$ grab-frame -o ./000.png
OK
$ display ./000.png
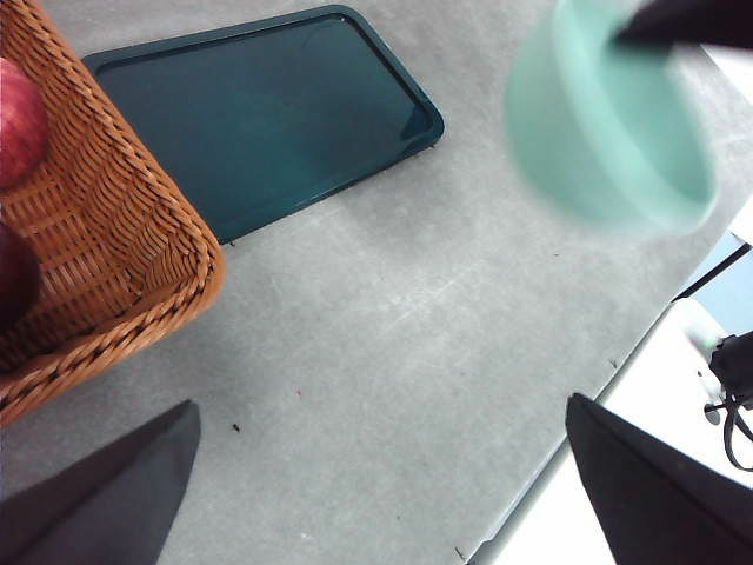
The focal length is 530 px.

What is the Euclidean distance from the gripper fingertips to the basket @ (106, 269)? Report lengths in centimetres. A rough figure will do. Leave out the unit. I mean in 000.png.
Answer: 25
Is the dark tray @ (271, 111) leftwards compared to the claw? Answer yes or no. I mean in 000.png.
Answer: yes
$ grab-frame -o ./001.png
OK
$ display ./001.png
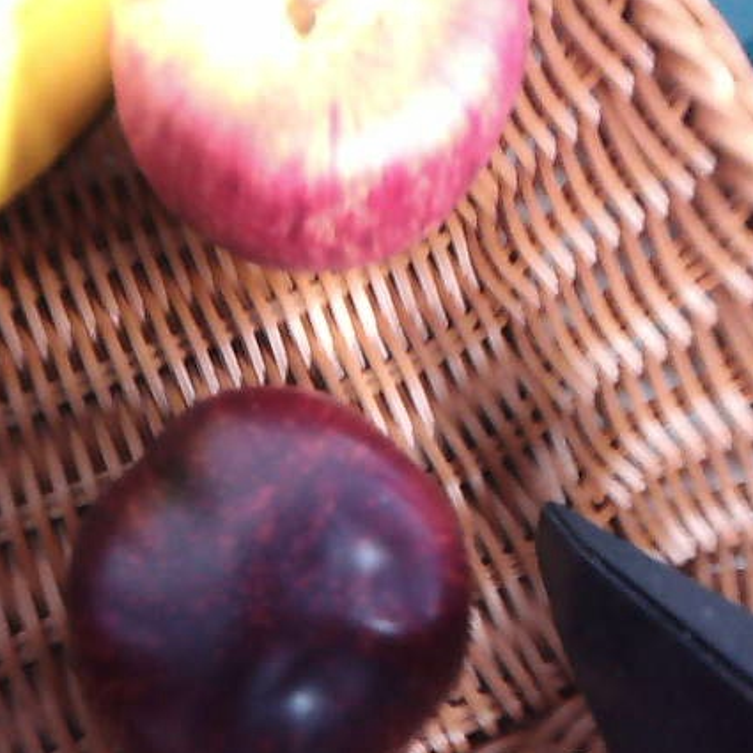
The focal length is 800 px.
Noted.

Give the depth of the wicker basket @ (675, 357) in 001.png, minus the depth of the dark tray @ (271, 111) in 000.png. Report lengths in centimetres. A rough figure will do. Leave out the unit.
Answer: -28
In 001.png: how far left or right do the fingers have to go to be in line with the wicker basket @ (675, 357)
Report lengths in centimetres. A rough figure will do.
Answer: right: 7
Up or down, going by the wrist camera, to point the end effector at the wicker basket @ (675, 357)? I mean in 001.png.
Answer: up
